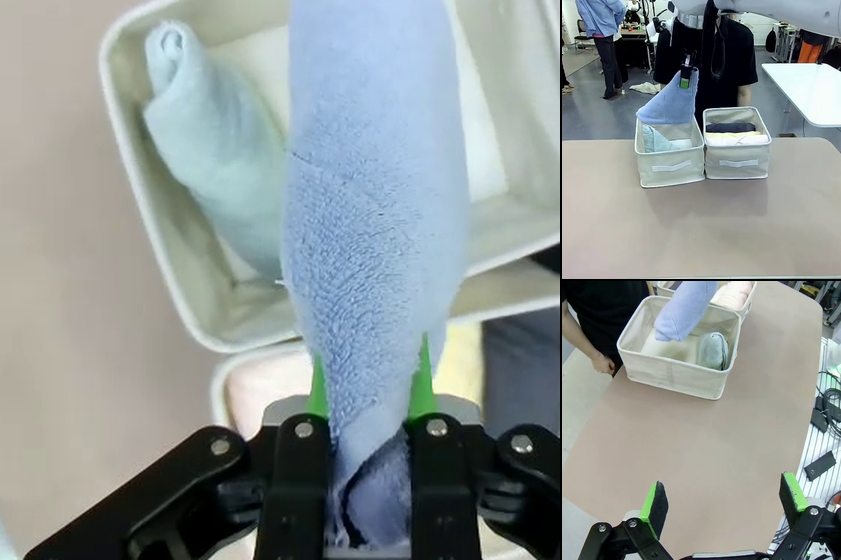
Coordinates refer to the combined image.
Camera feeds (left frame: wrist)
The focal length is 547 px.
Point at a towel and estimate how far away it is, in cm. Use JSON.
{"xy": [368, 223], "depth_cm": 14.1}
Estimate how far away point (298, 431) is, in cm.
10.4
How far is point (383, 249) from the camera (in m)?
0.139
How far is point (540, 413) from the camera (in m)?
0.433
